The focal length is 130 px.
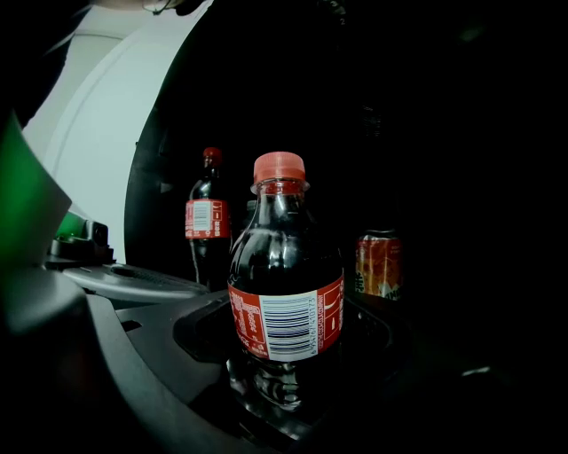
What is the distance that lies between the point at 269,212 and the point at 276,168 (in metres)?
0.024

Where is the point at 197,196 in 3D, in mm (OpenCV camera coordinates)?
(-111, -36, 147)

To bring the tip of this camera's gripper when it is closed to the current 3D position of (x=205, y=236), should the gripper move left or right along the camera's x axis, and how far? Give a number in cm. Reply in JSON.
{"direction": "left", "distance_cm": 8.9}

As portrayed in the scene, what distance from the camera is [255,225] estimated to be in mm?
68

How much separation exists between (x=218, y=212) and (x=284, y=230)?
0.125 metres

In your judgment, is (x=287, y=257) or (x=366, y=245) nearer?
(x=287, y=257)

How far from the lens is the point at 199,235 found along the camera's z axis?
0.140 meters

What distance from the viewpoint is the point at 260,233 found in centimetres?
6.4

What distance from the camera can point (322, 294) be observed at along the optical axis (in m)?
0.054

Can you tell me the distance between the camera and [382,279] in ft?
0.416

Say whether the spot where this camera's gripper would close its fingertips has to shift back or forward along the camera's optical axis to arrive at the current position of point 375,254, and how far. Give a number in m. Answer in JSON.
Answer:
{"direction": "forward", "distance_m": 0.029}

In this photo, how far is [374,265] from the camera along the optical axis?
13.6cm

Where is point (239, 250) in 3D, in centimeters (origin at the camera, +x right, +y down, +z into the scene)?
(-2.4, 1.3, 6.5)

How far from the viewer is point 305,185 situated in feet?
0.246

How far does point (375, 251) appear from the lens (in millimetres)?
136

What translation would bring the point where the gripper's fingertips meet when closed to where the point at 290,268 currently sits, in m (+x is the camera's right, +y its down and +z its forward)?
(0.009, -0.035, -0.052)

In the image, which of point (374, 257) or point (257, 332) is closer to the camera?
point (257, 332)

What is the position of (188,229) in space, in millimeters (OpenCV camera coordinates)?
(-120, 5, 141)

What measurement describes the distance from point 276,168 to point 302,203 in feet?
0.078

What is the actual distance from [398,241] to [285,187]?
14.1 centimetres

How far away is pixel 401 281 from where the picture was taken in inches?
4.63

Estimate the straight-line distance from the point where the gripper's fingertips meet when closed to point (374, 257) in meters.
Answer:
0.113

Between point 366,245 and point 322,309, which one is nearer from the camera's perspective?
point 322,309

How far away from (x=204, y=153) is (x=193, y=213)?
3.55 inches

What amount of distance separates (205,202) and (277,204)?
121 mm
